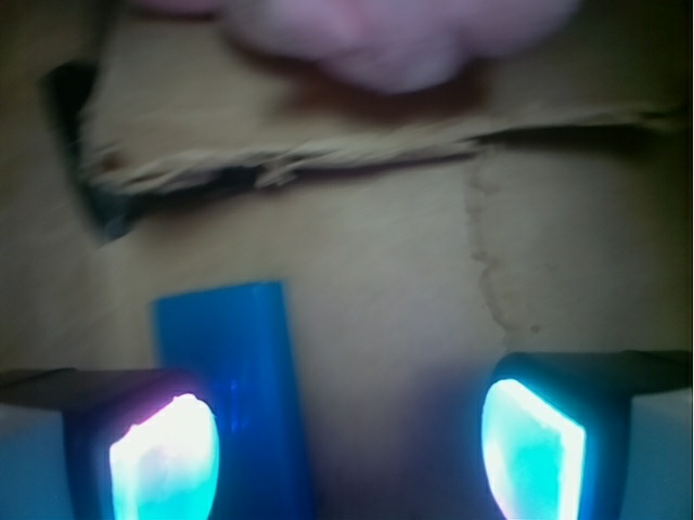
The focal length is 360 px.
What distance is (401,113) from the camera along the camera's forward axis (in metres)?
0.085

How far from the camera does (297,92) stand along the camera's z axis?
8.9cm

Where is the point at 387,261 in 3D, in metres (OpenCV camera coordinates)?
(0.014, -0.001, 0.089)

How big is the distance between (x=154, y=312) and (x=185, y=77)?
0.061 metres

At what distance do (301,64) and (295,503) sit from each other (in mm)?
106

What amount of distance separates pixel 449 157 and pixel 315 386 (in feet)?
0.217

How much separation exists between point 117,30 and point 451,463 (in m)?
0.148

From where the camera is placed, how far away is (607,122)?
0.232ft

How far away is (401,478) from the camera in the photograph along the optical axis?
0.285 feet

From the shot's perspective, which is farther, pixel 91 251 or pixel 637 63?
pixel 91 251

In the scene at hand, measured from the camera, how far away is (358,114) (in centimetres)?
8.6

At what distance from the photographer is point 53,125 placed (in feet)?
0.293

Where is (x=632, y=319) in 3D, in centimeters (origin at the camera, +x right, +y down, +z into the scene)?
(7.2, 1.3, 8.0)

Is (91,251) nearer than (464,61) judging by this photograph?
No

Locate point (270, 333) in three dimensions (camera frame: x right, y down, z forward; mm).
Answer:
(-14, 16, 82)

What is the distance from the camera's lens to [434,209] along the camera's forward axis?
0.088m

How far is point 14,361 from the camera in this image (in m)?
0.089

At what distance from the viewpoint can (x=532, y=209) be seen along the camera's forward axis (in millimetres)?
84

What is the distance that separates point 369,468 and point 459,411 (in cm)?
2.7

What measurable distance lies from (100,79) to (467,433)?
5.28 inches
